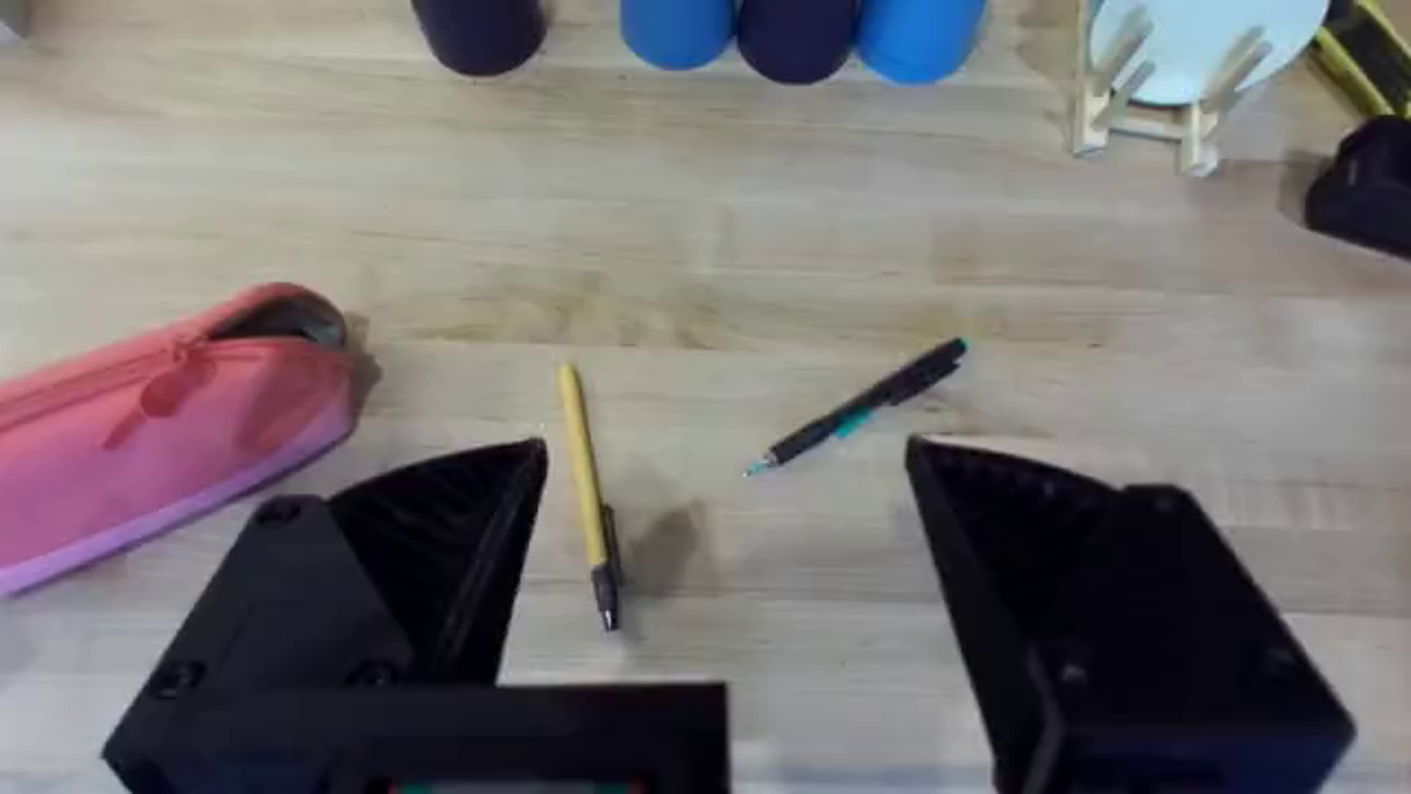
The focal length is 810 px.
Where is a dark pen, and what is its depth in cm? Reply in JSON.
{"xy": [918, 376], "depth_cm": 45.1}
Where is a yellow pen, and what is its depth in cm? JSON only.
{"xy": [596, 517], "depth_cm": 42.7}
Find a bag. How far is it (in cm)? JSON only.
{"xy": [159, 422], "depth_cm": 36.1}
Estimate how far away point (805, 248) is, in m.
0.479
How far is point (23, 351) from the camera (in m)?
0.449
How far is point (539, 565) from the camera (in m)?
0.427
